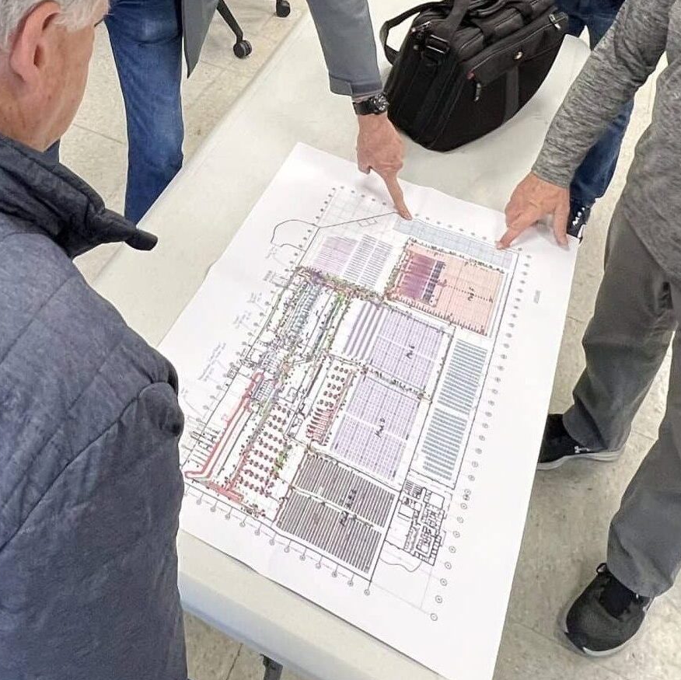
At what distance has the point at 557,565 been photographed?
1627 mm

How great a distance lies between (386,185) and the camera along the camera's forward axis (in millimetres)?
1142

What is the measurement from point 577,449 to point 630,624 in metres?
0.39

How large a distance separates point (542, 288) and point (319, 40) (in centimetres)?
65

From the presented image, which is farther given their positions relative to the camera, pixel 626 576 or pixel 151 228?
pixel 626 576

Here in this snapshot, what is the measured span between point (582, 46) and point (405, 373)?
3.07ft

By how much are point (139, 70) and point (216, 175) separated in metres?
0.44

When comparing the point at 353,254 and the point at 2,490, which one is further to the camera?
the point at 353,254

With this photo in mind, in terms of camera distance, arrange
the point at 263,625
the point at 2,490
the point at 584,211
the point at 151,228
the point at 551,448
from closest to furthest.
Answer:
1. the point at 2,490
2. the point at 263,625
3. the point at 151,228
4. the point at 584,211
5. the point at 551,448

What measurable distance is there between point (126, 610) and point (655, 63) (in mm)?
1079

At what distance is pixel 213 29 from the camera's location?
2.78 metres

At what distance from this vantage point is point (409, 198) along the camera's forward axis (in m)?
1.14

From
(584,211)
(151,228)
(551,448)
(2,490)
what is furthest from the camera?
(551,448)

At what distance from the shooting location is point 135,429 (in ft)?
1.60

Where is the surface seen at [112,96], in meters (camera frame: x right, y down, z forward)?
(-0.75, -0.80, 2.46)

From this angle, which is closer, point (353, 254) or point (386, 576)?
point (386, 576)

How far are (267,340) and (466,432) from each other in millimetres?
264

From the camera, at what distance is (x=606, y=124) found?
1173 millimetres

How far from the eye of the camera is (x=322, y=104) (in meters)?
1.28

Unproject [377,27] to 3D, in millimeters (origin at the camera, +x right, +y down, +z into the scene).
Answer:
(73, -617, 1457)

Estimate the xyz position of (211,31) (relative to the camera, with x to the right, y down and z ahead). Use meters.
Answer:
(-0.48, -1.14, 2.73)

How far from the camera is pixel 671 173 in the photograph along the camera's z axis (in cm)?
107

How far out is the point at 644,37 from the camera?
3.57 ft
